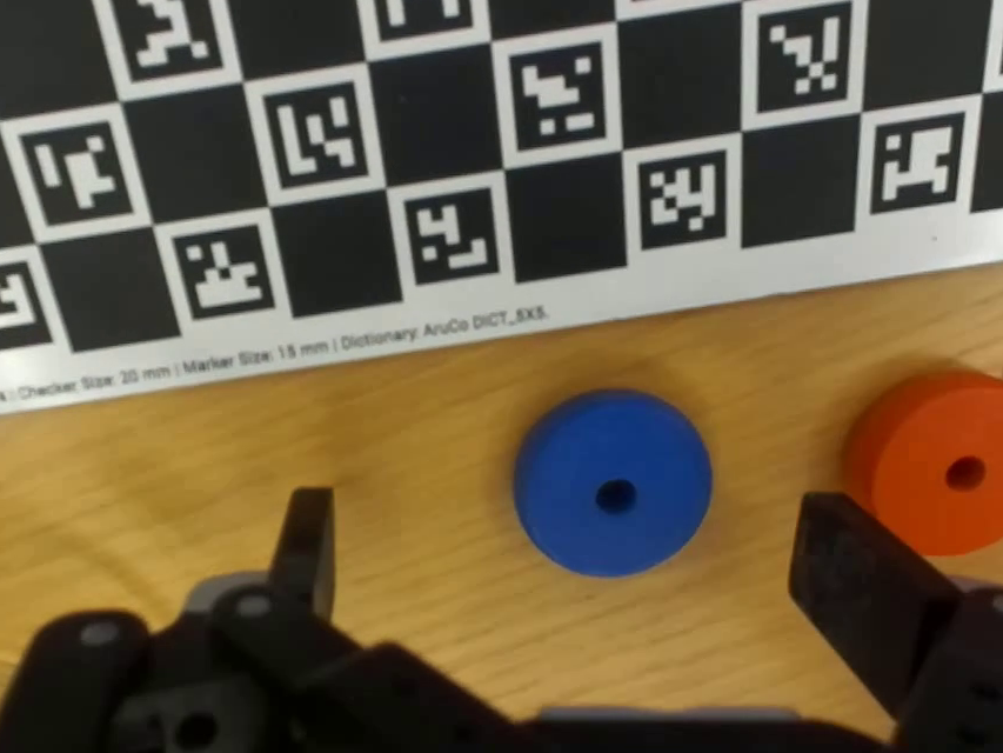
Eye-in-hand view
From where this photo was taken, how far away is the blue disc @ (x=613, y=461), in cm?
16 cm.
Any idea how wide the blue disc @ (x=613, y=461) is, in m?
0.04 m, roughly.
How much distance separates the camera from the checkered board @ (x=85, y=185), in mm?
Roughly 142 mm from the viewpoint.
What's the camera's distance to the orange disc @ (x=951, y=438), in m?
The camera is 0.16 m from the orange disc @ (x=951, y=438).
